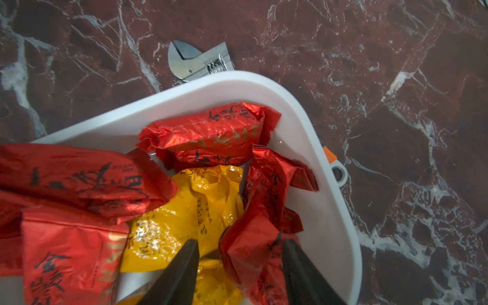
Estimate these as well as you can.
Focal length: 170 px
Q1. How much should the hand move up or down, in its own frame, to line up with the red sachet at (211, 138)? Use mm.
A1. 45 up

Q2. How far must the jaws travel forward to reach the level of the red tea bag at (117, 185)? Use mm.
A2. 16

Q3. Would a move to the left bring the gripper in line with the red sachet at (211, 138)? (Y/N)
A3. Y

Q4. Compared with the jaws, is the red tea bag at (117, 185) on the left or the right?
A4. left

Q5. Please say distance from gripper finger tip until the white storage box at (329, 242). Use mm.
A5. 66

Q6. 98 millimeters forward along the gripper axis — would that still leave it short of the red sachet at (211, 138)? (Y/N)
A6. N

